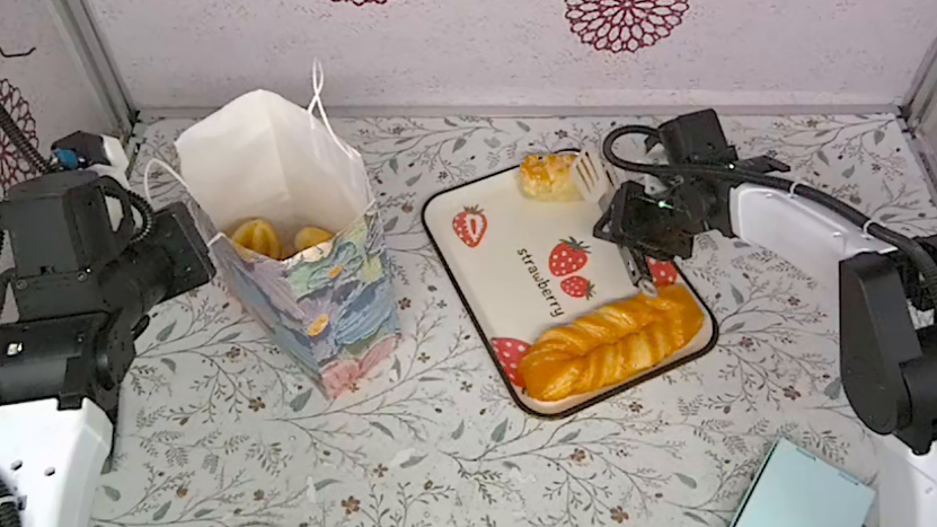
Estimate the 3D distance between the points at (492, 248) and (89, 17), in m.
0.623
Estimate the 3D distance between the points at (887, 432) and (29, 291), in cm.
58.2
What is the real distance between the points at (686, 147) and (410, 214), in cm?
40.9
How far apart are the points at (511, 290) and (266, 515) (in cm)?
37.7
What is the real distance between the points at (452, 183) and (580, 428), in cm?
38.3
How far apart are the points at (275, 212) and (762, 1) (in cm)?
71.0
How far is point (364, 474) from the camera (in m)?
0.901
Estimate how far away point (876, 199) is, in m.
1.143
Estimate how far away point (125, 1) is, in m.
1.130
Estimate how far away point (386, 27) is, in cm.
117.3
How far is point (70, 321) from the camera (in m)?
0.512
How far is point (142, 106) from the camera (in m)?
1.269
